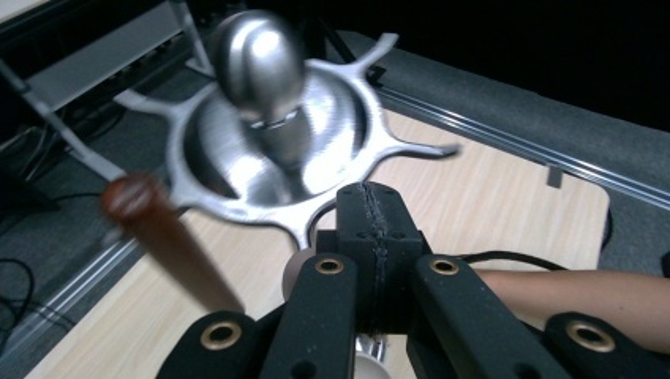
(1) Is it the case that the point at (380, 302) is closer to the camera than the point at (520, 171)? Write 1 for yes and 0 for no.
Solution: 1
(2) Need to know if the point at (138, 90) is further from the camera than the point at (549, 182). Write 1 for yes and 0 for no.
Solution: 1
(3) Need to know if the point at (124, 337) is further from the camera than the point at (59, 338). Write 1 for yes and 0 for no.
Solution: 0
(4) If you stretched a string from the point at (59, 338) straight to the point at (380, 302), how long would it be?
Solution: 153.0 cm
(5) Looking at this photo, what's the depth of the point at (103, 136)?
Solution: 167.4 cm
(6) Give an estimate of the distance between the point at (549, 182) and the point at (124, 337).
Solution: 70.0 cm
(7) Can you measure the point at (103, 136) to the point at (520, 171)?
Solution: 183.1 cm
